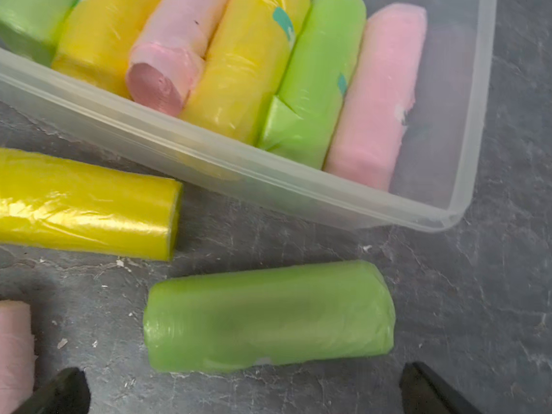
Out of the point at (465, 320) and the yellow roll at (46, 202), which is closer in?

The yellow roll at (46, 202).

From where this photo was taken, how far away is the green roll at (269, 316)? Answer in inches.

7.1 in.

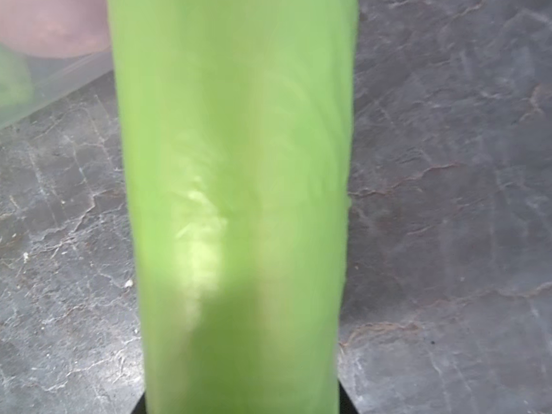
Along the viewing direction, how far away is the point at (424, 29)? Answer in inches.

5.4 in.

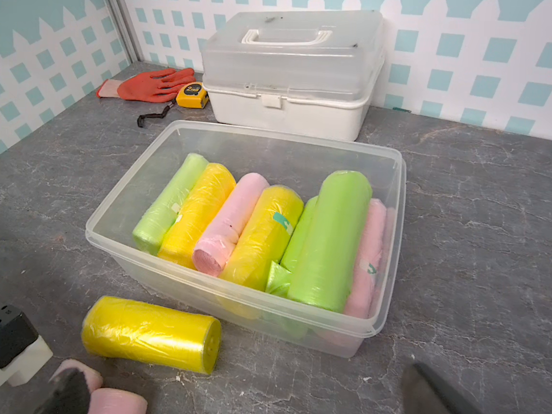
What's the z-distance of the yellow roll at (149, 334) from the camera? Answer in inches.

11.4 in.

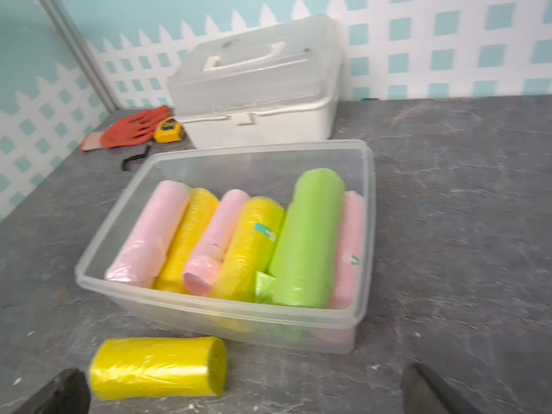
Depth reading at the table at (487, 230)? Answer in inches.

14.5 in.

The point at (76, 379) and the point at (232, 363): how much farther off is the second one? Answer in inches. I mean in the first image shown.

3.6 in.

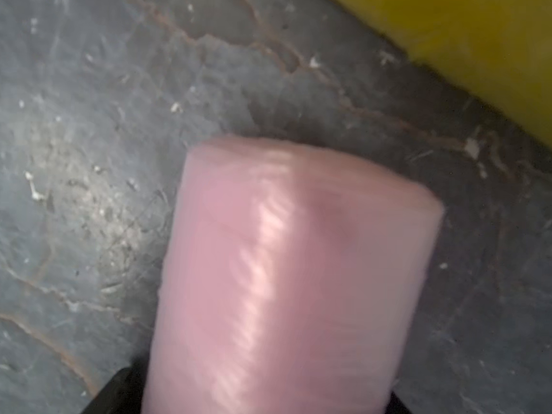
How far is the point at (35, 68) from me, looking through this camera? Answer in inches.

3.0 in.

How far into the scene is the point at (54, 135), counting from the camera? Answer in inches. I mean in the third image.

24.1 in.

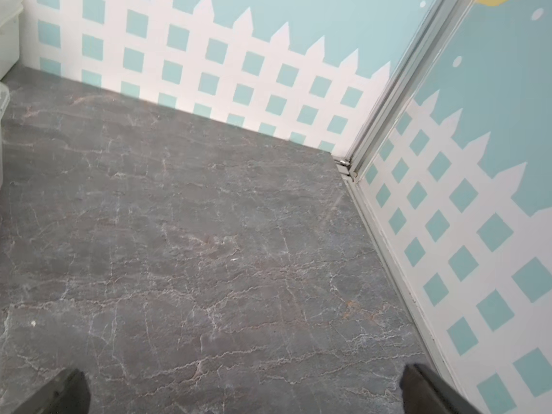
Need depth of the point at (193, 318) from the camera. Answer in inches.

10.5 in.

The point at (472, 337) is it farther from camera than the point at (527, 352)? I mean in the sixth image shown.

Yes.

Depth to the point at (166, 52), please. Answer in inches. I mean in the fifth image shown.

3.2 in.

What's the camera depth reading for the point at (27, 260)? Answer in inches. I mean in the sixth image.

9.5 in.

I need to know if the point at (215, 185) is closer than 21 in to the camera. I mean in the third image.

Yes.

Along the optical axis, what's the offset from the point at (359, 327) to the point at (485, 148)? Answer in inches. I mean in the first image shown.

4.3 in.

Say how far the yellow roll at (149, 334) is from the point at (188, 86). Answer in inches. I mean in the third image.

19.3 in.

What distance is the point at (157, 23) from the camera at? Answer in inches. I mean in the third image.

29.7 in.

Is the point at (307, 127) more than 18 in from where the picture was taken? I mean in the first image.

No.

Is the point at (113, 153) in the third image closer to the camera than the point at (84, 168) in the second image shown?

No.

